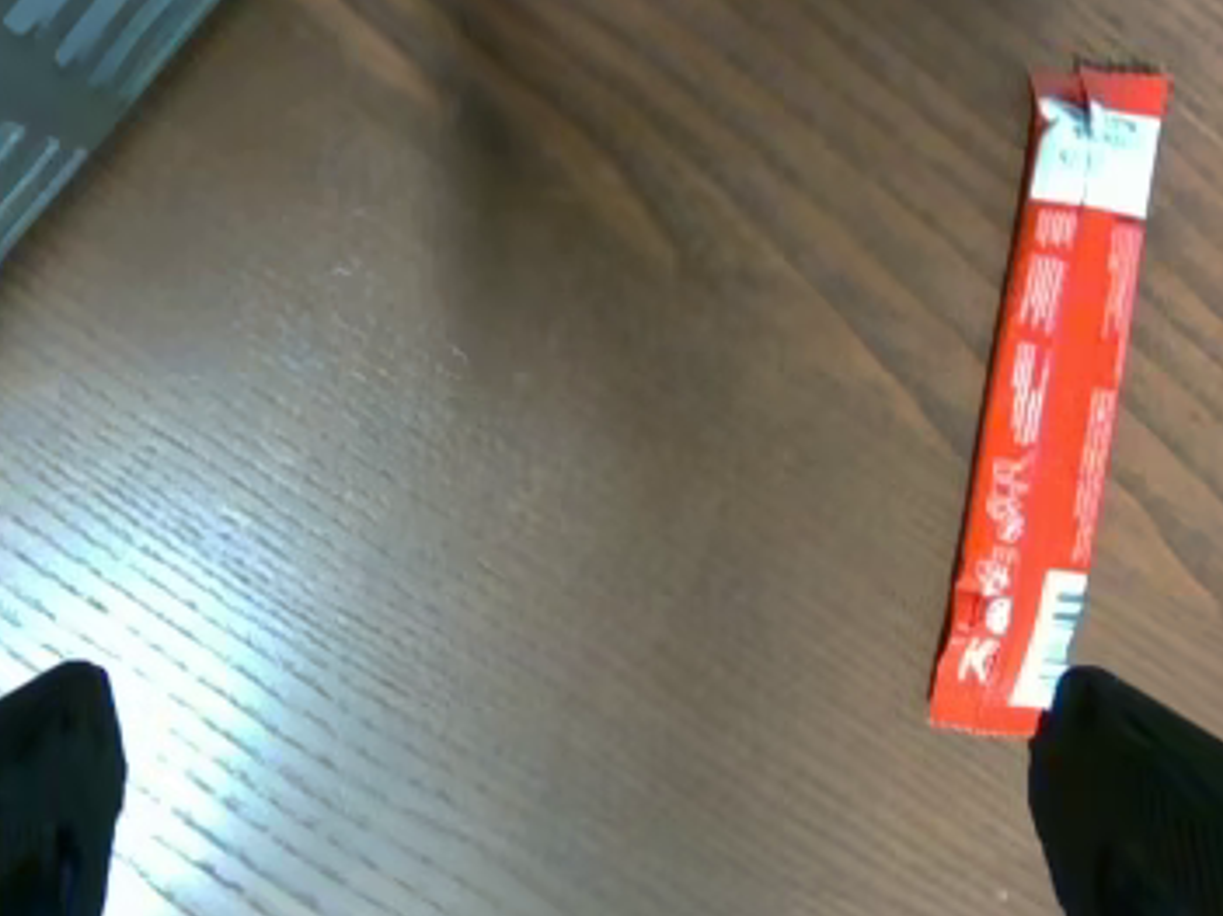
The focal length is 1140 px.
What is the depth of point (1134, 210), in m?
0.261
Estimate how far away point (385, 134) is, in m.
0.246
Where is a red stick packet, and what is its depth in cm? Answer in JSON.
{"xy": [1099, 106], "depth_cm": 26.2}
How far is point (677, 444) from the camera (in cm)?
25.6
